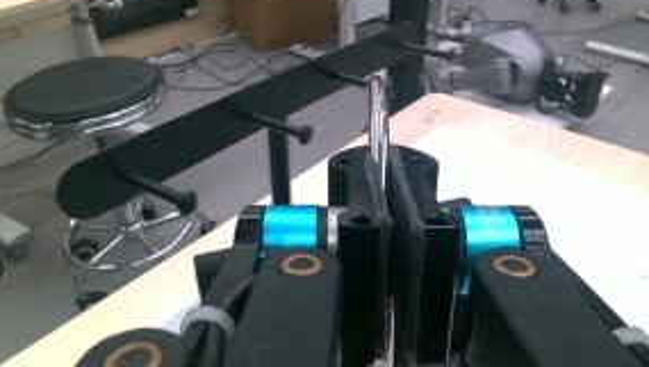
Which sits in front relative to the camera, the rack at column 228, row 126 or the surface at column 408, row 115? The rack at column 228, row 126, it seems.
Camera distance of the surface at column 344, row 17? It's roughly 2.16 metres from the lens.
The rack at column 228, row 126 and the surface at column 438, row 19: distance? roughly 2.61 metres
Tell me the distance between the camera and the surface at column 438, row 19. 2.62 metres or so.
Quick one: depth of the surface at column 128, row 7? About 2.42 metres.
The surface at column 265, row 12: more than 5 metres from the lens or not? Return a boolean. false
